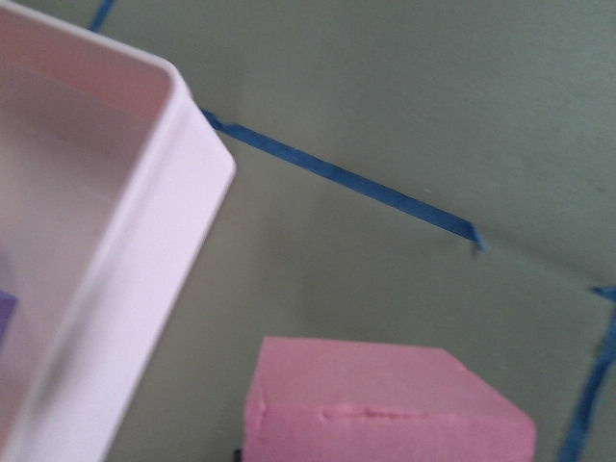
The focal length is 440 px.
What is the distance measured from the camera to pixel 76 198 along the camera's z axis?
311 mm

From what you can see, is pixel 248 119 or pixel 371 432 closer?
pixel 371 432

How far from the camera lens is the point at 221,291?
28.3 cm

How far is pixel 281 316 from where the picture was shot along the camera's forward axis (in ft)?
0.90

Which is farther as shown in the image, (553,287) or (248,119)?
(248,119)

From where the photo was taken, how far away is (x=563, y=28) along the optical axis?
10.78 inches

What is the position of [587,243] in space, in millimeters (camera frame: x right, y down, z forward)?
(157, 8, 250)

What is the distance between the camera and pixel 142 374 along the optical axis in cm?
28.2

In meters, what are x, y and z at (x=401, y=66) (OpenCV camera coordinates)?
(0.060, -0.105, 0.288)

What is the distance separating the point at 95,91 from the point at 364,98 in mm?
183

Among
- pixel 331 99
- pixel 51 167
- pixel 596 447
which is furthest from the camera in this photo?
pixel 51 167

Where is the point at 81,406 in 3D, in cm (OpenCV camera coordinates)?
(-11.8, 9.2, 23.0)

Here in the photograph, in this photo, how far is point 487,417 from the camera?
129 millimetres

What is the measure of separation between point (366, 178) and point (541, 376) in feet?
0.49

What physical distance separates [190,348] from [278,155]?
5.36 inches

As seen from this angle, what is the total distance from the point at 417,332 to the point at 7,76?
354 millimetres

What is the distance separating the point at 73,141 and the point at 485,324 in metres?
0.30

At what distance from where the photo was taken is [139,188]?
19.8cm

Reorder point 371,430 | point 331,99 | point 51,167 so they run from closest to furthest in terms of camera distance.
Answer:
point 371,430, point 331,99, point 51,167

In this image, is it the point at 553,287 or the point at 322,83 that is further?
the point at 322,83

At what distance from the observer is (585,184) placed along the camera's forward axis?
10.08 inches

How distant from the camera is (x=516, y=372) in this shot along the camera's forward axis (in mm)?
246

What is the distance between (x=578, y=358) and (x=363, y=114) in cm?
18.9
